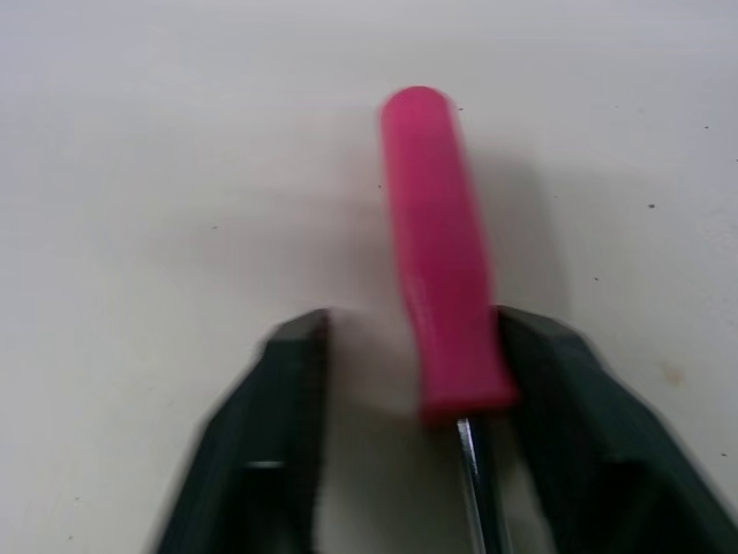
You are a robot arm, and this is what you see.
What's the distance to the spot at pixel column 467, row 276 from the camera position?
9.4cm.
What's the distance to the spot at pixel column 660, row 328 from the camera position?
9.9cm.
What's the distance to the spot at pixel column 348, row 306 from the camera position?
10.3cm.
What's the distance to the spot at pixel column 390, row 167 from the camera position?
10.7cm.
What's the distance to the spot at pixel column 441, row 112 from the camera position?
11.1cm.
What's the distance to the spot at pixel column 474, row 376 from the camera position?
8.4cm.
